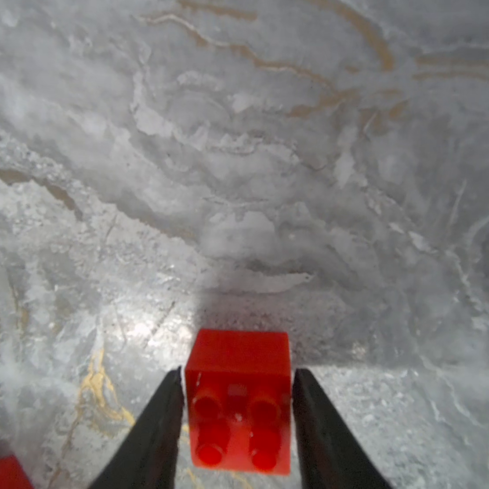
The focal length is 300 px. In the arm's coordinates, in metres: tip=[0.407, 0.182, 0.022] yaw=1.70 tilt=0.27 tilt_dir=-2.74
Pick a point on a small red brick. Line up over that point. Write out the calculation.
Small red brick: at (238, 400)
Where the gripper would land: (243, 388)
Gap right in the picture: about 0.000 m
Gap up in the picture: about 0.005 m, after correcting for the viewing angle (in raw pixels, the point is below the landing spot)
Picture right, in the arm's axes = (cos(yaw), sin(yaw)) = (cos(1.70), sin(1.70)) = (-0.129, 0.992)
Picture up, in the arm's axes = (-sin(yaw), cos(yaw)) = (-0.992, -0.129)
Move = gap right * picture right + gap up * picture up = 0.000 * (-0.129, 0.992) + 0.005 * (-0.992, -0.129) = (-0.005, -0.001) m
New position = tip + move = (0.407, 0.182) + (-0.005, -0.001) = (0.402, 0.181) m
Length of the move = sqrt((-0.005)^2 + (-0.001)^2) = 0.005 m
Lined up before moving (within 0.02 m)? 0.005 < 0.02, so yes
